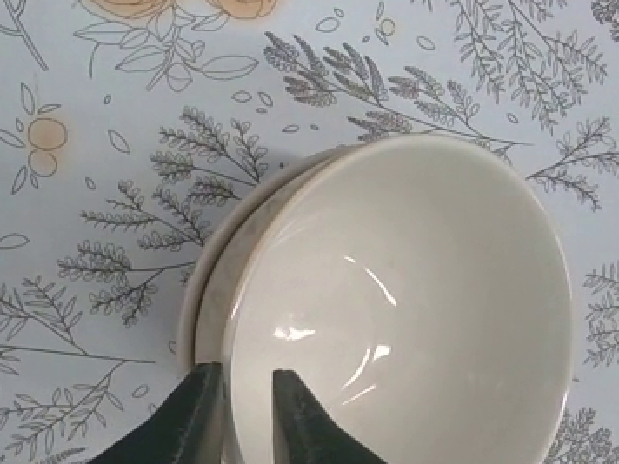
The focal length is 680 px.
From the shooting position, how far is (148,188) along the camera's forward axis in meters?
0.241

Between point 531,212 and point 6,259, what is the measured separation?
0.552ft

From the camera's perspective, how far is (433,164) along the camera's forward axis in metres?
0.180

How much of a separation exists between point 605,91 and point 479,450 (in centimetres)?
16.9

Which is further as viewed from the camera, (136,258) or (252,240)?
(136,258)

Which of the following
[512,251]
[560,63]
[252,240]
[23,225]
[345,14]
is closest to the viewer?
[252,240]

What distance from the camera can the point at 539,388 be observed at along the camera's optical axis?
202mm

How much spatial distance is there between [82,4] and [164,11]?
0.028m

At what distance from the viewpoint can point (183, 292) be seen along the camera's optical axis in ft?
0.808

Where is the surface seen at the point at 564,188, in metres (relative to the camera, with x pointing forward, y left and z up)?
(0.293, -0.105, 0.017)

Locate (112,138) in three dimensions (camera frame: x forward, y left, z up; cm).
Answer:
(23.7, 6.9, 3.3)

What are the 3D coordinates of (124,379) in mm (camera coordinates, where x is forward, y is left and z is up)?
(240, 67, -54)

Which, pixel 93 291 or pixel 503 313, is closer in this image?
pixel 503 313

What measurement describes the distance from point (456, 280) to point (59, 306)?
135mm

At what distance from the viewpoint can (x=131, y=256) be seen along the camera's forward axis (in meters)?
0.240

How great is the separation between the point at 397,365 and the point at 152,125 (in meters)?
0.118

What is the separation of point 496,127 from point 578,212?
5.2 cm

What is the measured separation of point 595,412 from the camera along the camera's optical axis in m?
0.304

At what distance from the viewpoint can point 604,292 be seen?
30.2 cm

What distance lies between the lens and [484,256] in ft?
0.671

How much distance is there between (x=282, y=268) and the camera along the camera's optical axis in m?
0.211

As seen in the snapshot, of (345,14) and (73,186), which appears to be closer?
(73,186)

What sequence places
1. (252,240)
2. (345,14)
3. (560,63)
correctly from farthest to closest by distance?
(560,63), (345,14), (252,240)
